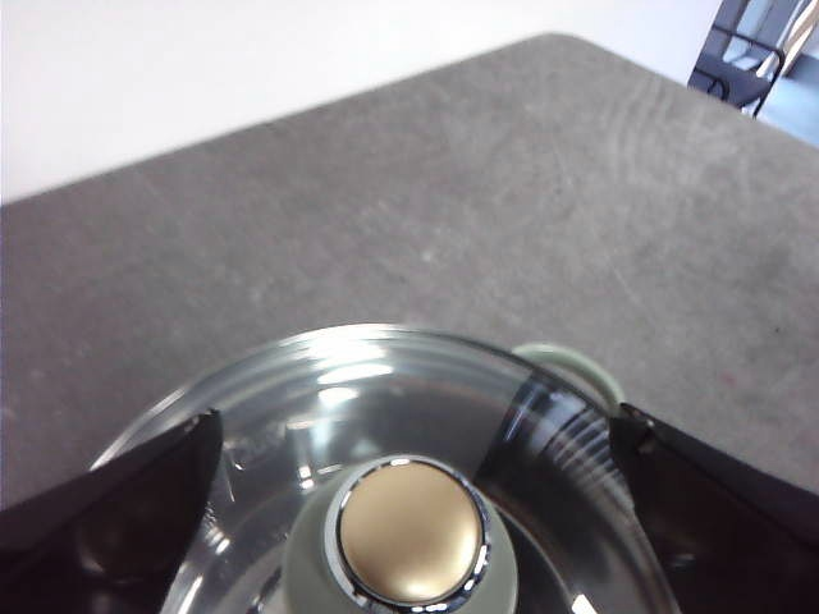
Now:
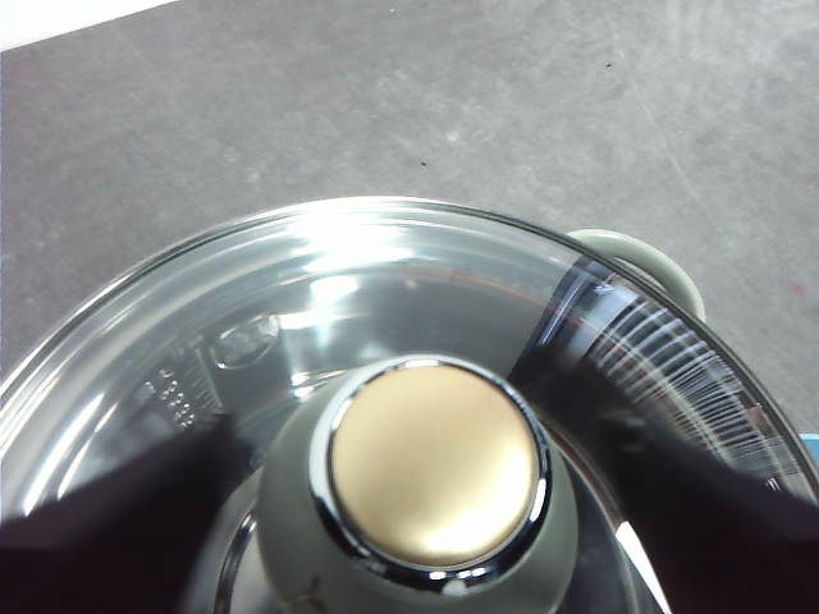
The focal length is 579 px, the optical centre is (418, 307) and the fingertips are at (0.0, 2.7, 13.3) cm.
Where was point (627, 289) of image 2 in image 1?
[574, 399]
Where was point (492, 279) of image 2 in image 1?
[458, 389]
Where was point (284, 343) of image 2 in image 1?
[291, 444]
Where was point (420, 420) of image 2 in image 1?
[401, 504]
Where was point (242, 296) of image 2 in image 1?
[258, 408]
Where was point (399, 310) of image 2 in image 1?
[387, 414]
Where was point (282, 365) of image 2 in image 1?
[288, 462]
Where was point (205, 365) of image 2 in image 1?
[224, 466]
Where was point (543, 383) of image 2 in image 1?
[507, 473]
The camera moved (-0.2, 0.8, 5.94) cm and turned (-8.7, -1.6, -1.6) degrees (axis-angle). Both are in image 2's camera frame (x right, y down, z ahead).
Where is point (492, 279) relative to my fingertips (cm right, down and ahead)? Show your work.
Same point in image 1: (458, 389)
Lens distortion: small
Without the rotation = (458, 389) rotated by (8.7, 1.6, 1.6) degrees = (473, 302)
Shift in y = 302 - 279 = 23 px
Pixels from centre = 302 - 307 = -5 px
Depth = (focal length * move down - pixels from centre * move ahead) / shift = (579 * 0.8 - (-5) * 5.94) / 23 = (463.2 - (-29.7)) / 23 = 492.9 / 23 = 21.4 cm
Right of the camera = (x - centre x) * depth / focal length = (492 - 418) * 21.4 / 579 = 2.7 cm
Down from the camera = (y - centre y) * depth / focal length = (279 - 307) * 21.4 / 579 = -1.0 cm
Offset = (right, down, depth) - fingertips = (2.7, -1.0, 21.4) - (0.0, 2.7, 13.3) = (2.7, -3.7, 8.1) cm
Between the fingers? no
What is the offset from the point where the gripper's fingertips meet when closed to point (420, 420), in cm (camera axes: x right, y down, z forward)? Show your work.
Same point in image 1: (401, 504)
Lens distortion: small, but the point shifts too little to triangulate reliably
Depth by eye ~ 11.5 cm
Right of the camera = (x - centre x) * depth / focal length = (420 - 418) * 11.5 / 579 = 0.0 cm
Down from the camera = (y - centre y) * depth / focal length = (420 - 307) * 11.5 / 579 = 2.2 cm
Offset = (right, down, depth) - fingertips = (0.0, 2.2, 11.5) - (0.0, 2.7, 13.3) = (0.0, -0.5, -1.8) cm
Between the fingers? maybe
